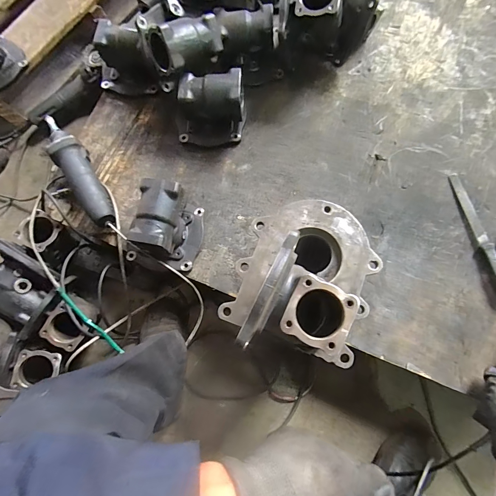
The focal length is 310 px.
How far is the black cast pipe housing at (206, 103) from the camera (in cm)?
66.1
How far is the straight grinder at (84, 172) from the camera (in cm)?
66.8
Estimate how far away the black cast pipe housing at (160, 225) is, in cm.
61.1
